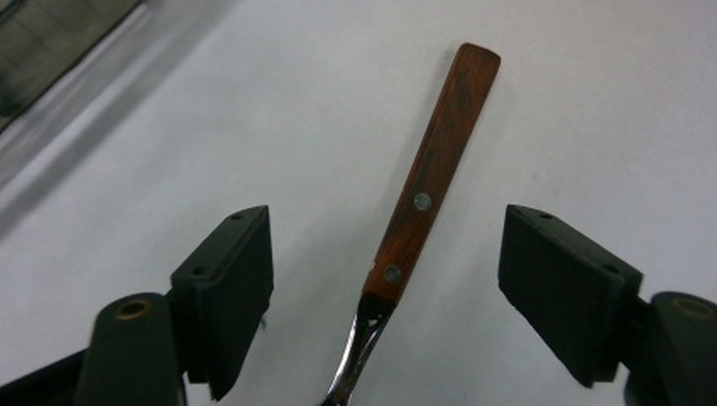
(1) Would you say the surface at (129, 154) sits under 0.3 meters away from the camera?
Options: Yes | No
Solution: Yes
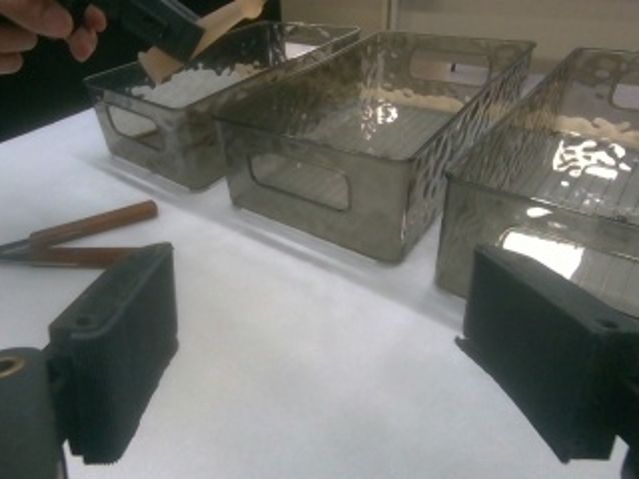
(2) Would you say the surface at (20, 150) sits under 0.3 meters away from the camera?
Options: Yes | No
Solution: No
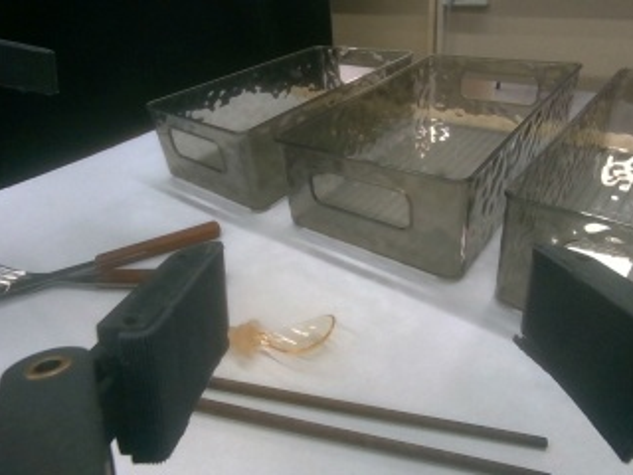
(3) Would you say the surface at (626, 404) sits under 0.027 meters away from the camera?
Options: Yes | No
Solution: No
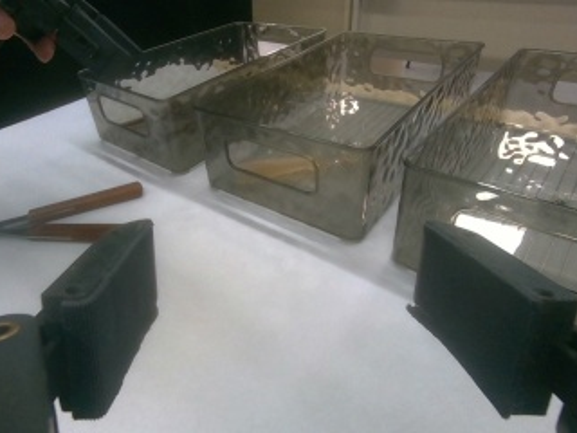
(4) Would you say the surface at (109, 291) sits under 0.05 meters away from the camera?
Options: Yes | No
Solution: No
